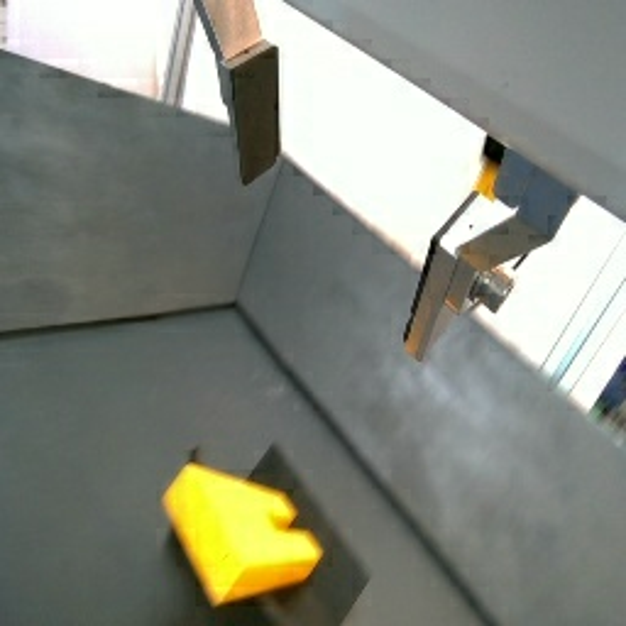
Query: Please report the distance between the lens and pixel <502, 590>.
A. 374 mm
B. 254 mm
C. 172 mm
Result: A
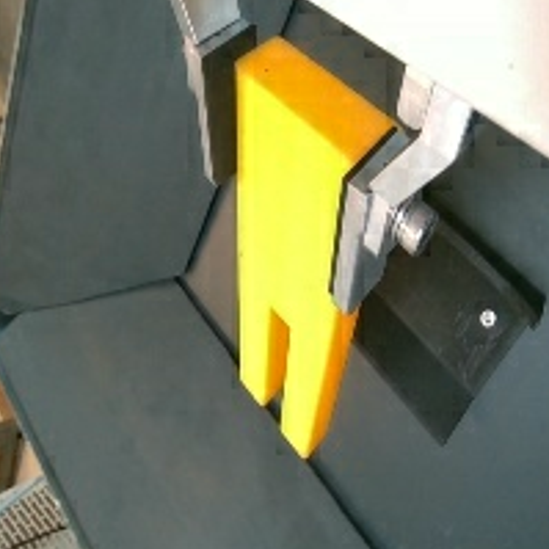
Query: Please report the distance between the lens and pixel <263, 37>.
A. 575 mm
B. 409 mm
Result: B
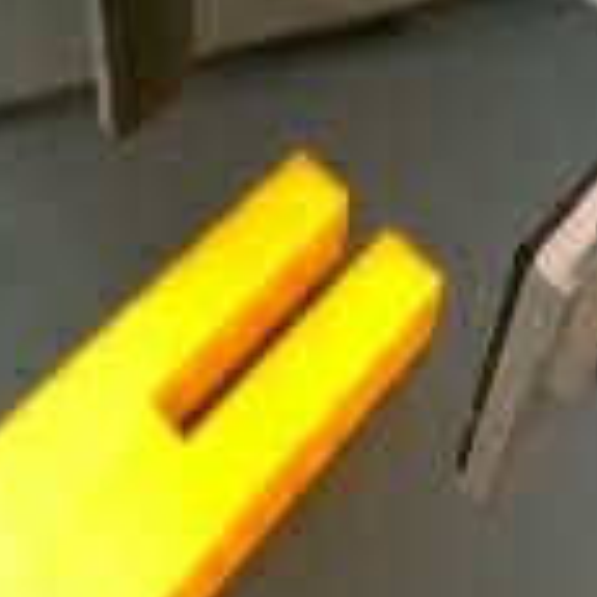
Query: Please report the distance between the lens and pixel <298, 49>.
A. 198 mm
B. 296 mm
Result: B
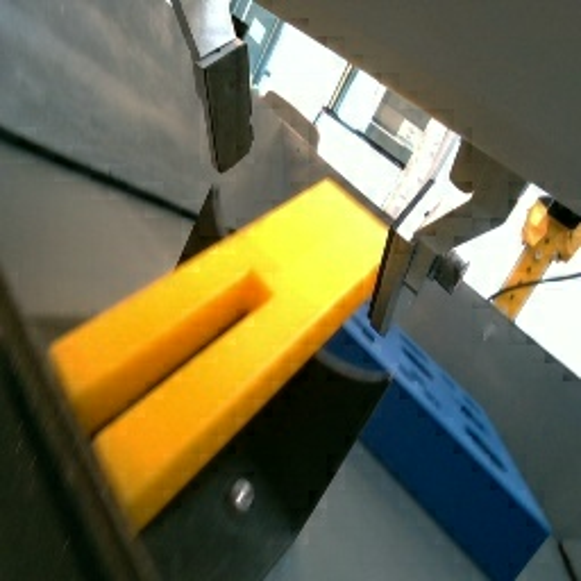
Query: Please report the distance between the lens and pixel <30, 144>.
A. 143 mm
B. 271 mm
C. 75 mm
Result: B
